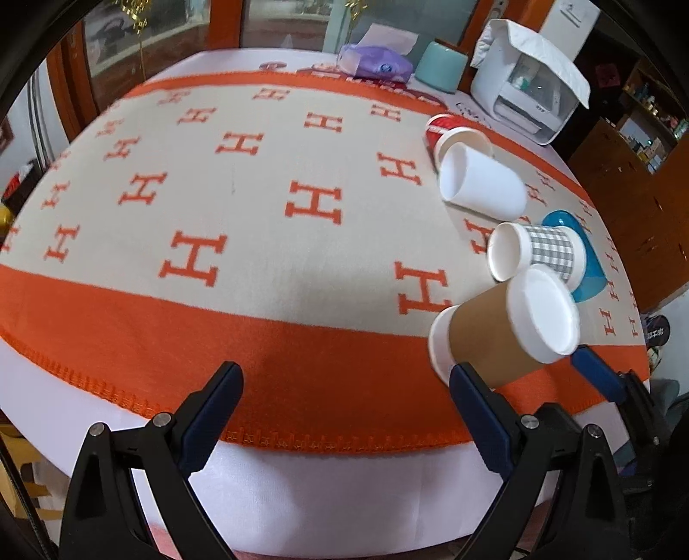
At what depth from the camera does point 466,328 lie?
144 millimetres

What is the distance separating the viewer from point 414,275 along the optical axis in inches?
7.77

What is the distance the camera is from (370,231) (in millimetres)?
208

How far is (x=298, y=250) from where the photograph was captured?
18.6 centimetres

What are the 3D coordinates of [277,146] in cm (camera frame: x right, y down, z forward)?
(-6.8, -15.0, 23.7)

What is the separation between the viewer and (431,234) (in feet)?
0.727

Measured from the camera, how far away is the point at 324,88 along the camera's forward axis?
33.3cm

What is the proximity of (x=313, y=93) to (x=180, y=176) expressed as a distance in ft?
0.825

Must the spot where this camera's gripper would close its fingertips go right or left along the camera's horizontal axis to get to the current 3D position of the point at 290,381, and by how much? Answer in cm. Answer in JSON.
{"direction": "left", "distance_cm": 3.1}

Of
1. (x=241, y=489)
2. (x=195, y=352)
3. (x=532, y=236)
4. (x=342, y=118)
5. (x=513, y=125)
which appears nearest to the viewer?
(x=241, y=489)

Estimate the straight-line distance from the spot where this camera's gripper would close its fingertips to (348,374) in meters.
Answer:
0.029

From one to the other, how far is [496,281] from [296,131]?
0.263 metres

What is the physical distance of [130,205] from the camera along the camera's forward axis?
174mm

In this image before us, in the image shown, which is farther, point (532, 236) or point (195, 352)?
point (532, 236)

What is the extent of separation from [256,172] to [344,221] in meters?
0.096

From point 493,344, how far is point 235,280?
16.1 cm

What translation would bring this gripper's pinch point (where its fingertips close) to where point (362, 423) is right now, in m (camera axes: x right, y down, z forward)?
(0.012, 0.043, 0.012)

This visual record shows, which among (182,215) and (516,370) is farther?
(182,215)

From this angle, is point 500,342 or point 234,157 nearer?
point 500,342

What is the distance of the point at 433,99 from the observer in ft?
1.374

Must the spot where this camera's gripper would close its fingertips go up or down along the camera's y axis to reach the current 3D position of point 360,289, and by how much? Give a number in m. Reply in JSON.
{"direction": "up", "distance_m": 0.037}

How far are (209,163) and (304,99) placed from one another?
18.9 centimetres

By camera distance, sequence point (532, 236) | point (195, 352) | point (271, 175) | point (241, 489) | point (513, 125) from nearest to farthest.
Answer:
1. point (241, 489)
2. point (195, 352)
3. point (532, 236)
4. point (271, 175)
5. point (513, 125)

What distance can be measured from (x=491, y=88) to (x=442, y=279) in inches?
23.34

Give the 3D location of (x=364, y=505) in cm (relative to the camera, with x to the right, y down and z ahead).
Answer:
(1.3, 12.7, 12.0)

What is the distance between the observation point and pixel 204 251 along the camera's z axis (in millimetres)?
171

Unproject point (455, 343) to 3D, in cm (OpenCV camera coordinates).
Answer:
(6.9, 3.1, 15.0)
